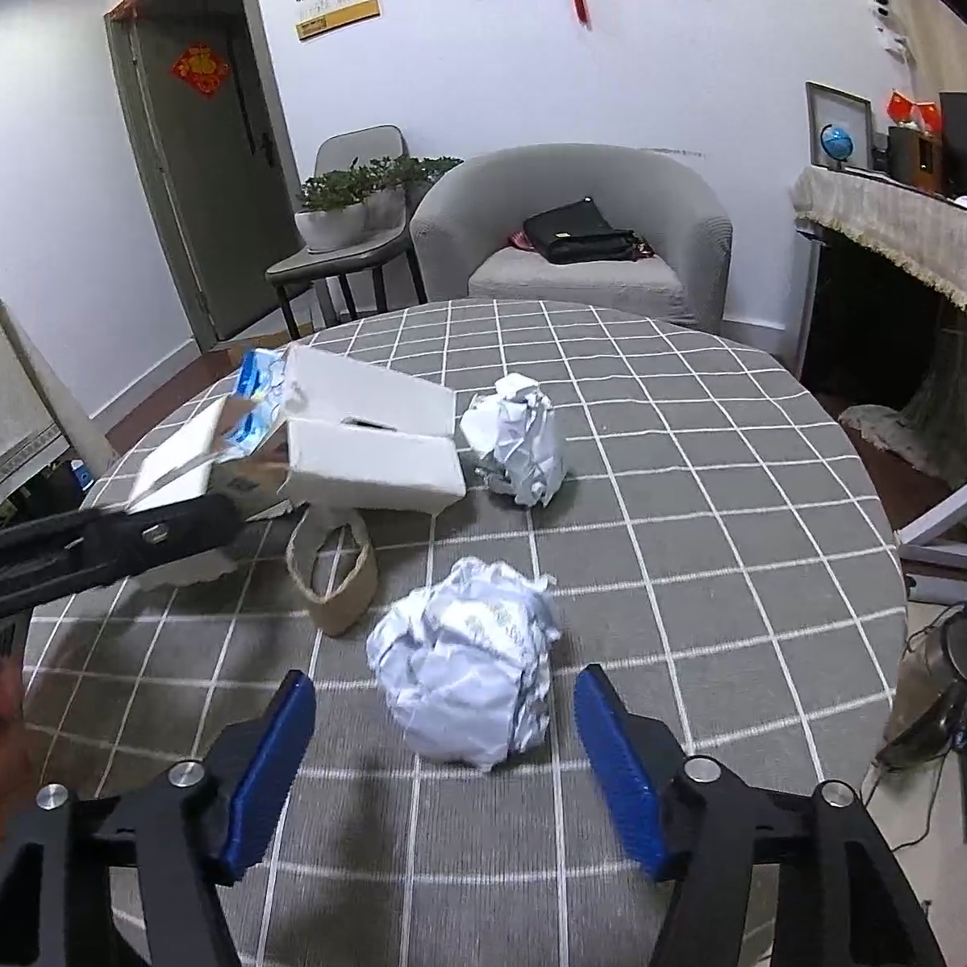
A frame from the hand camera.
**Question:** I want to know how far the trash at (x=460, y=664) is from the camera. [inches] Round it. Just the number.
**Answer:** 5

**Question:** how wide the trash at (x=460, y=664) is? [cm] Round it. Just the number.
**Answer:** 5

